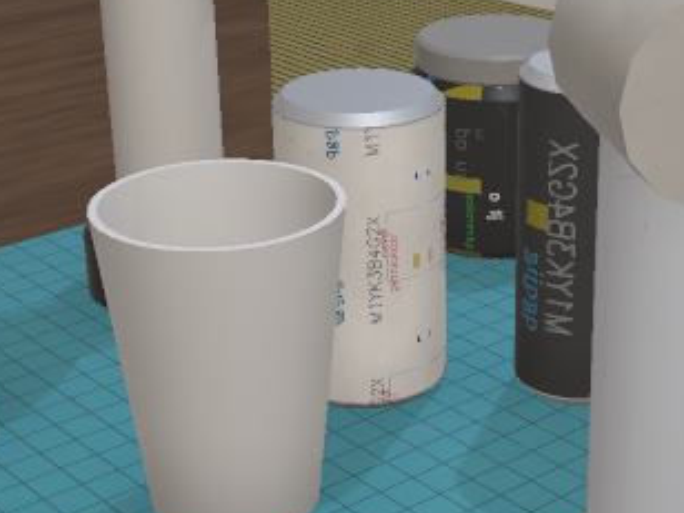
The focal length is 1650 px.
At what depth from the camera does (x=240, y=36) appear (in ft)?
3.812

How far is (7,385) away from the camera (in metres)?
0.679

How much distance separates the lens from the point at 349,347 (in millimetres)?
636

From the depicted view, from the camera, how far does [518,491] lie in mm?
588

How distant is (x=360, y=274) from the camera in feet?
2.045

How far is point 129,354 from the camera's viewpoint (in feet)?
1.793

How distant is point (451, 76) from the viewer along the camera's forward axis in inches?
29.72

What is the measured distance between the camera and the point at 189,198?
587 mm

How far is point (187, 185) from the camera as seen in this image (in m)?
0.586
